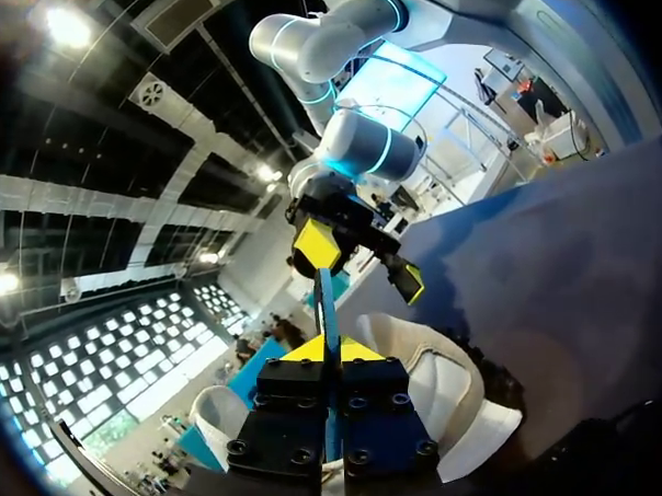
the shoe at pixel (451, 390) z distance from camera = 9 cm.
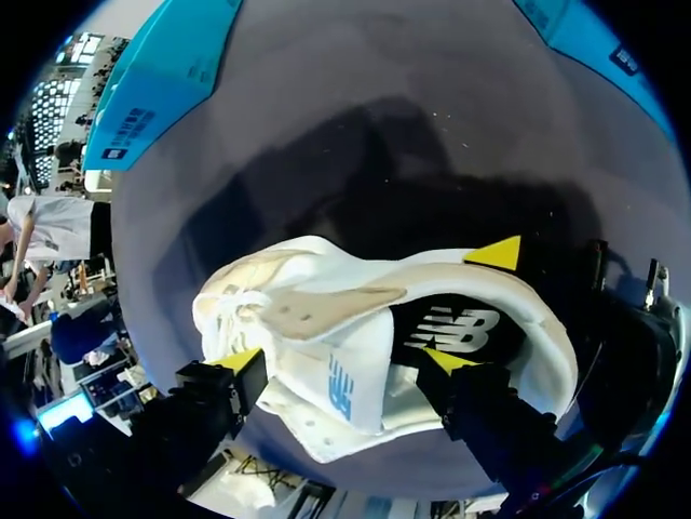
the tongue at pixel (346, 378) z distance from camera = 8 cm.
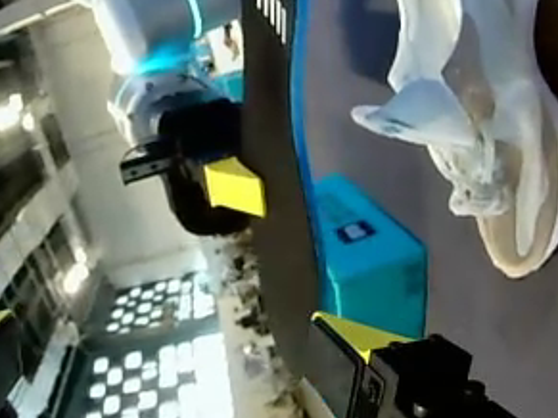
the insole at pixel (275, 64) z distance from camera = 17 cm.
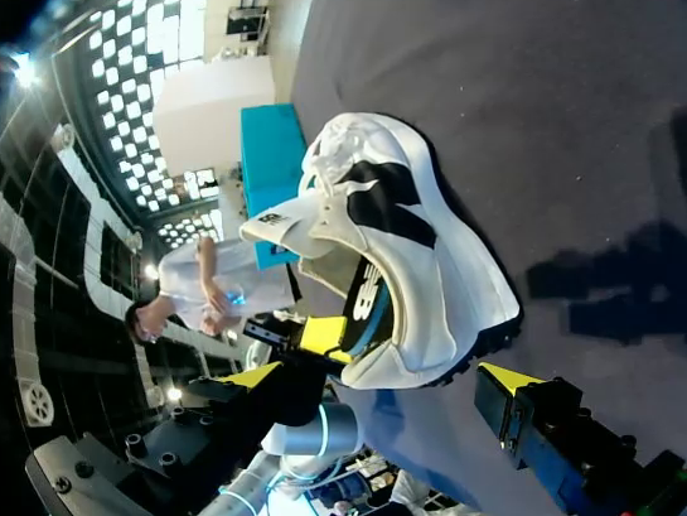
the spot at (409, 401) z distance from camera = 35 cm.
